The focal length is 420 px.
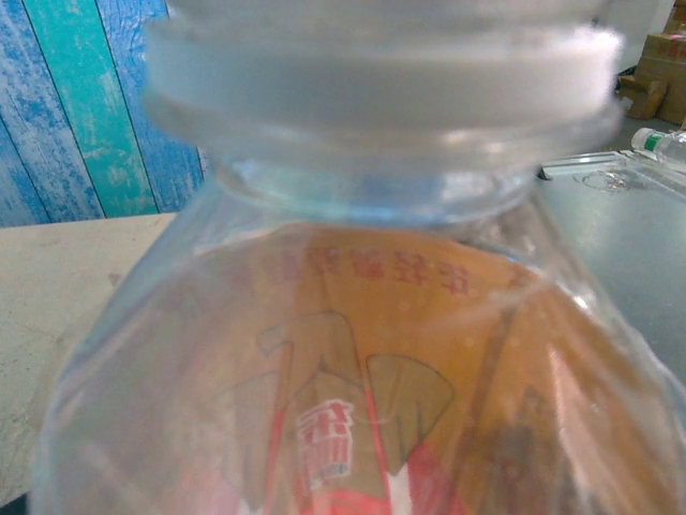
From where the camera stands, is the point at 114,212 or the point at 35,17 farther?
the point at 114,212

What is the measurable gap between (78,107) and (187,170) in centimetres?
15.9

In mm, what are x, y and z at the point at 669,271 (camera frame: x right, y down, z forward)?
(375, 16, 478)

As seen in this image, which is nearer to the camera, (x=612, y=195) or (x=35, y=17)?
(x=35, y=17)

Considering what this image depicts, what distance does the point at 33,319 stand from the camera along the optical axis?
1.374ft

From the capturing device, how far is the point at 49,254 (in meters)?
0.516

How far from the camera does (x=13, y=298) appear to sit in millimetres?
445

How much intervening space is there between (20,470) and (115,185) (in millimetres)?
446

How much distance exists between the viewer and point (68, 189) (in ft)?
2.042

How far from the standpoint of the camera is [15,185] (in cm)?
60.6

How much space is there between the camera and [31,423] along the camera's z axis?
320 millimetres

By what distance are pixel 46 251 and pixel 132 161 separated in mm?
175

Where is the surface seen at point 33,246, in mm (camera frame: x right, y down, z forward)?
(-401, -15, 533)

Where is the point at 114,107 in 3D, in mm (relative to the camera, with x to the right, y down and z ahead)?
(-319, -207, 572)

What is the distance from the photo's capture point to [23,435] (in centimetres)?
31.2

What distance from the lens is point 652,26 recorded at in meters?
3.478

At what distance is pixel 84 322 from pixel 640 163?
90.4cm

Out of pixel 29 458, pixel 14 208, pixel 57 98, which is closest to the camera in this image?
pixel 29 458

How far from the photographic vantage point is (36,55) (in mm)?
524

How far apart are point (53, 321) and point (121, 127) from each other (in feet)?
0.995

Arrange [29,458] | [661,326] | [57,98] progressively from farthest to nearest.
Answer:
[57,98], [661,326], [29,458]

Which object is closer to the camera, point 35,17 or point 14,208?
point 35,17

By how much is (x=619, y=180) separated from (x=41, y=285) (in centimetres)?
84.8
